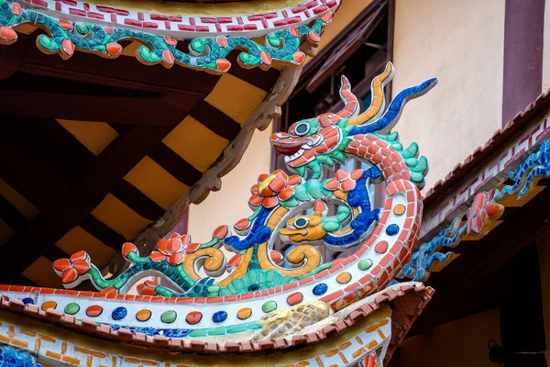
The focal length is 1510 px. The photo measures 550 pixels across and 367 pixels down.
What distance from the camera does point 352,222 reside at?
6547 mm

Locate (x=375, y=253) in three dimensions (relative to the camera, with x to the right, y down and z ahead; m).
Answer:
(0.42, 0.30, 6.39)

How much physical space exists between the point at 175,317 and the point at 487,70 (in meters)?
3.99

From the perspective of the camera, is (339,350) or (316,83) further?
(316,83)

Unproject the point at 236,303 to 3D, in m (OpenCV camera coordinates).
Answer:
(-0.16, 0.49, 6.25)

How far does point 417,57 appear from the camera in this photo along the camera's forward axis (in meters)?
10.6

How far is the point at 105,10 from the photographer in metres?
6.55

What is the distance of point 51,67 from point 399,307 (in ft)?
6.45

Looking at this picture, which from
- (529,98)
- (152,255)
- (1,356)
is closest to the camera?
(1,356)

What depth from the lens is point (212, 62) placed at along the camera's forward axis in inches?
262

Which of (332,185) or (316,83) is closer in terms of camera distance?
(332,185)

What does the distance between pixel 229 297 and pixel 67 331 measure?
0.97 metres

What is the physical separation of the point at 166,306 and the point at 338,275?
28.7 inches

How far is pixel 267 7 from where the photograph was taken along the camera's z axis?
274 inches

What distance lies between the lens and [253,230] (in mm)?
6609

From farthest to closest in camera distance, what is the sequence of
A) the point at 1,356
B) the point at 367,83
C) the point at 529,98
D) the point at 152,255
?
the point at 367,83
the point at 529,98
the point at 152,255
the point at 1,356

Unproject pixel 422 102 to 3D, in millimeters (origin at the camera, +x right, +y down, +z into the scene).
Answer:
(1009, -556, 10375)

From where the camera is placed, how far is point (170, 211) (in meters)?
8.34

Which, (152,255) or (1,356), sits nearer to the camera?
(1,356)

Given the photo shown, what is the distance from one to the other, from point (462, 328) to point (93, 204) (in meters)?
2.13

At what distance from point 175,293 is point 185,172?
1847mm

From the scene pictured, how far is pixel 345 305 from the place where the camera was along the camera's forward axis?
619cm

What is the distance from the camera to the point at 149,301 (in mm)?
6258
